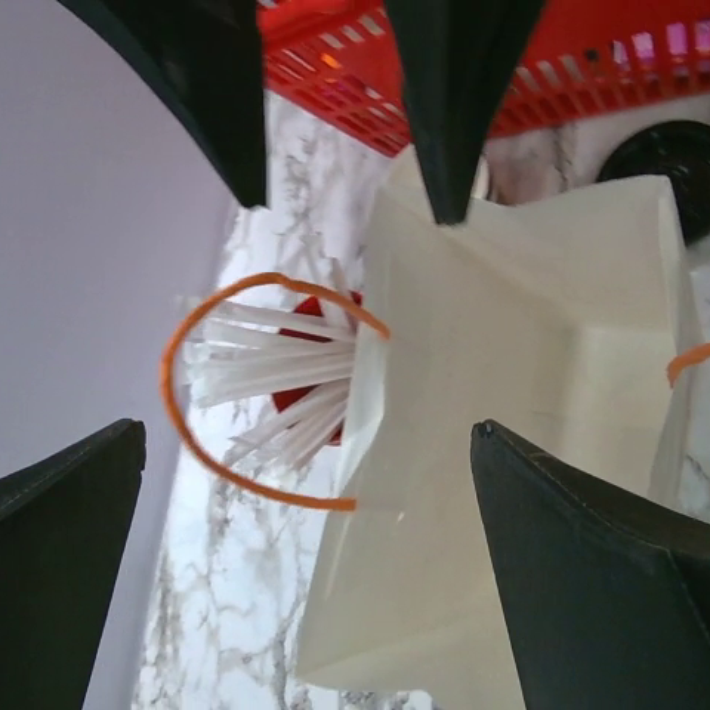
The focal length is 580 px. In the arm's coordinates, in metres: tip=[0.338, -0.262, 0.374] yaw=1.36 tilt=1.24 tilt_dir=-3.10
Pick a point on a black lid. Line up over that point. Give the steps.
Black lid: at (687, 151)
Where the gripper would land: (604, 496)
Gap right in the picture ≈ 0.091 m
Gap up in the picture ≈ 0.227 m
Picture right, in the arm's axes = (cos(yaw), sin(yaw)) = (cos(1.36), sin(1.36)) = (0.209, 0.978)
Picture up, in the arm's axes = (-sin(yaw), cos(yaw)) = (-0.978, 0.209)
Move = gap right * picture right + gap up * picture up = 0.091 * (0.209, 0.978) + 0.227 * (-0.978, 0.209) = (-0.203, 0.136) m
New position = tip + move = (0.338, -0.262) + (-0.203, 0.136) = (0.135, -0.126) m
Distance to move = sqrt((-0.203)^2 + 0.136^2) = 0.244 m
Already lined up (within 0.02 m)? 0.244 >= 0.02, so no
